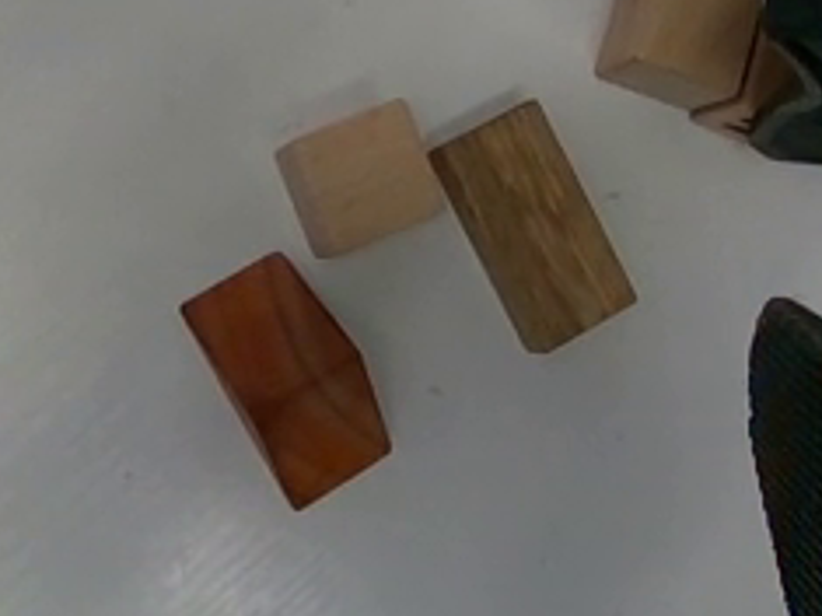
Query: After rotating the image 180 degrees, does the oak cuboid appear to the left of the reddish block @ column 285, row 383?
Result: Yes
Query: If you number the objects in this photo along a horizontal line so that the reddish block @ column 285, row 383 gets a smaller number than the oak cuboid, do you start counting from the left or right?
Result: Left
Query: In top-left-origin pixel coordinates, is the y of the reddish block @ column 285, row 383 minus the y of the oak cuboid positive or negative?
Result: Positive
